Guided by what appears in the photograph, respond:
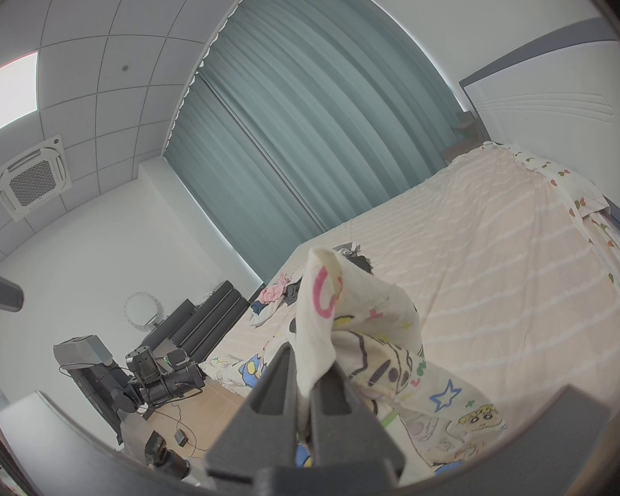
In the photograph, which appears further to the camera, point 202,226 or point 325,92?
point 202,226

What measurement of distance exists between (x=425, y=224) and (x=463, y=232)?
10.77 inches

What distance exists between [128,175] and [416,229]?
3.871m

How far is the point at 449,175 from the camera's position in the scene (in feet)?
2.901

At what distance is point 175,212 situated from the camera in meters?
2.474

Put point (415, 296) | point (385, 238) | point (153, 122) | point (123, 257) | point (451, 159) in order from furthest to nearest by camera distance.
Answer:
point (123, 257) > point (153, 122) > point (451, 159) > point (385, 238) > point (415, 296)

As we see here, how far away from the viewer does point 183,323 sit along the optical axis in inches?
82.81

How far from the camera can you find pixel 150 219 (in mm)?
2434

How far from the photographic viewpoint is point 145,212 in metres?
2.396

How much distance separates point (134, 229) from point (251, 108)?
245.9cm

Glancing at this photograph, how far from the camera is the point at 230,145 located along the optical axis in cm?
198.3

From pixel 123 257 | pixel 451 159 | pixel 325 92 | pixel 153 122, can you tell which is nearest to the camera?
pixel 451 159

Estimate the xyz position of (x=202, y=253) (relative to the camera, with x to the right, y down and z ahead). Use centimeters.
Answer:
(-164.0, 9.4, 266.5)

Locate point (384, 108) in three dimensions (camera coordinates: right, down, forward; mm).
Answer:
(625, -1116, 1282)

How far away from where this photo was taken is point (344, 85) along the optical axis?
1273 millimetres

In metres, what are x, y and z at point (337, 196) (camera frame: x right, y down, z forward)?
(0.285, -0.511, 1.882)

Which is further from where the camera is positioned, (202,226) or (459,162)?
(202,226)

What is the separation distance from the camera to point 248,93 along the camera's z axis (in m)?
1.564

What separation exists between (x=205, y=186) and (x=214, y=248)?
95.7 centimetres

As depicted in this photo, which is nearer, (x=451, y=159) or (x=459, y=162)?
(x=459, y=162)

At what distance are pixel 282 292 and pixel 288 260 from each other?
770mm

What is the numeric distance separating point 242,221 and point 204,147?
115.0 cm

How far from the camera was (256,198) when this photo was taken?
2.275 meters
